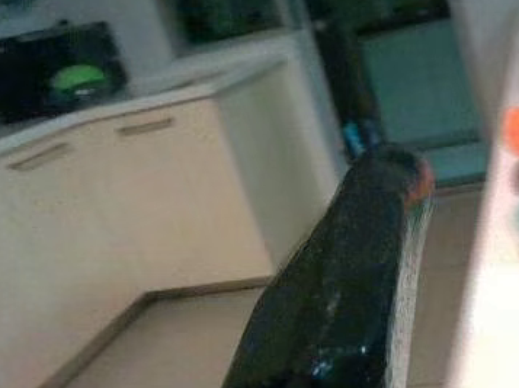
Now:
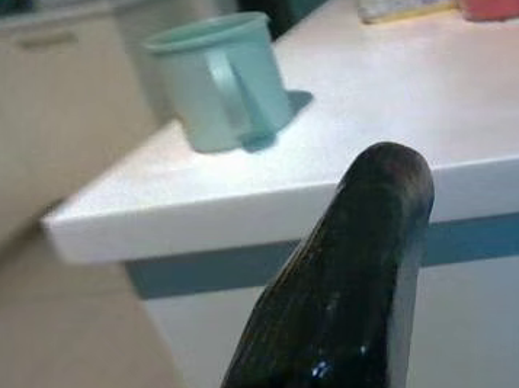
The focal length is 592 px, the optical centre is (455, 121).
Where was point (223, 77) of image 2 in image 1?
out of view
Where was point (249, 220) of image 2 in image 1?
out of view
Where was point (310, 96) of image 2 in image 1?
out of view
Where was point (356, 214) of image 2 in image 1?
on the gripper
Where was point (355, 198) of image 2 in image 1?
on the gripper
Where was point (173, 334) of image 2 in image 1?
out of view
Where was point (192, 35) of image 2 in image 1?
out of view
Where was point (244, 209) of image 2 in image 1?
out of view
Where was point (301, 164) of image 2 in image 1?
out of view
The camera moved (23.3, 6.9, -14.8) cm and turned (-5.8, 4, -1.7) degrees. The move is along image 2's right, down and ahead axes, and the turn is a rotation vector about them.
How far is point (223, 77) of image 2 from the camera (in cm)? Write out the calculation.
Match in image 1: out of view, so can't triangulate
Depth ≈ 38.6 cm
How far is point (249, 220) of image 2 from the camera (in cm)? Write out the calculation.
Match in image 1: out of view, so can't triangulate
Depth ≈ 35.0 cm
